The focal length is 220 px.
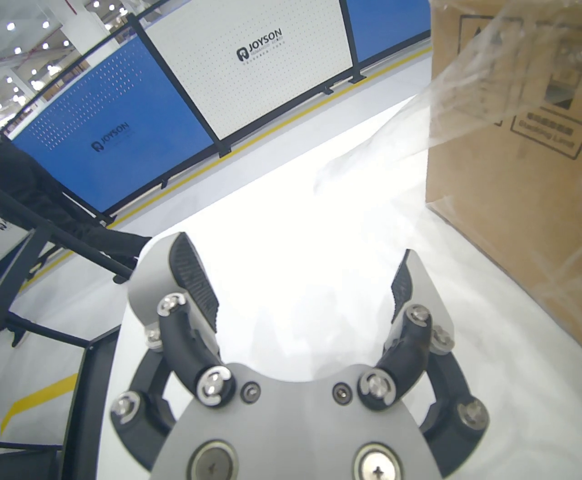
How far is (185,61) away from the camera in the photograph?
1.570 meters

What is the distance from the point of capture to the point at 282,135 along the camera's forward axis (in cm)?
188.0

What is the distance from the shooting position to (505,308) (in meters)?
0.141

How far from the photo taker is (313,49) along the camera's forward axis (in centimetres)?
178.7

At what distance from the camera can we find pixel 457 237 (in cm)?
18.3

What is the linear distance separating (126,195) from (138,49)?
126.8cm

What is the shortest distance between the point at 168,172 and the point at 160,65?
0.873 meters

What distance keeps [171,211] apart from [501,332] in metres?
2.127

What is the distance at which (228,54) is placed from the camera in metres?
1.629

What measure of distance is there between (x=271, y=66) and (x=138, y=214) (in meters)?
1.819

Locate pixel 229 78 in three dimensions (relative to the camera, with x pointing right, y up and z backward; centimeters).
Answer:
(-55.3, 133.1, -174.1)

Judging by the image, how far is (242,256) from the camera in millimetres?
272

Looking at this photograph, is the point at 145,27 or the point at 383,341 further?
the point at 145,27

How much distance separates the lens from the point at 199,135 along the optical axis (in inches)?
76.58

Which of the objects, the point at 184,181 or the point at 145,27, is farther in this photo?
the point at 184,181

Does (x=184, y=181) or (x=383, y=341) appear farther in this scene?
(x=184, y=181)

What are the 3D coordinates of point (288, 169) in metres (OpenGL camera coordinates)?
(-0.013, 0.112, -0.346)

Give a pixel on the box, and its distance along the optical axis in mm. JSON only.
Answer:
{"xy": [500, 182], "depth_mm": 118}
